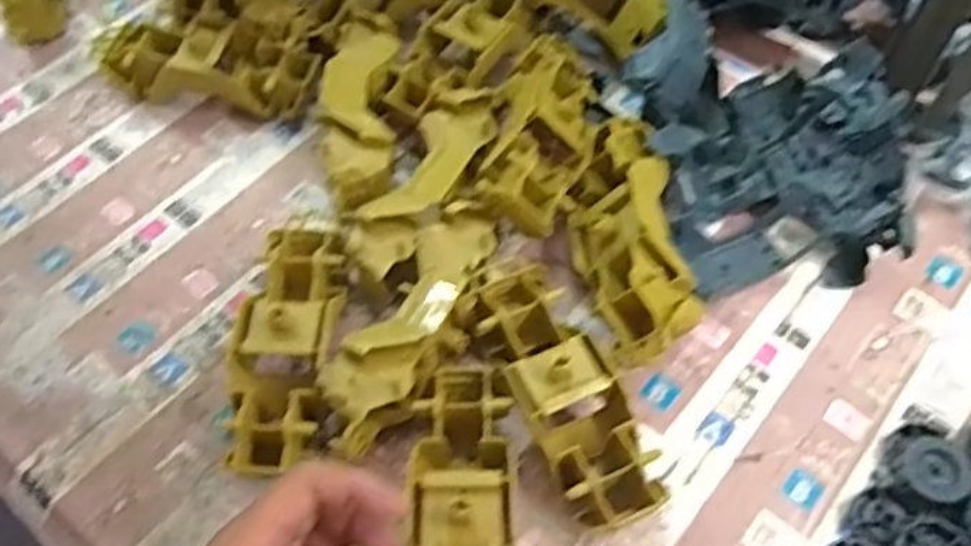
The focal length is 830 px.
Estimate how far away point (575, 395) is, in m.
0.467
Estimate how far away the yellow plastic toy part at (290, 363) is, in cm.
51.7
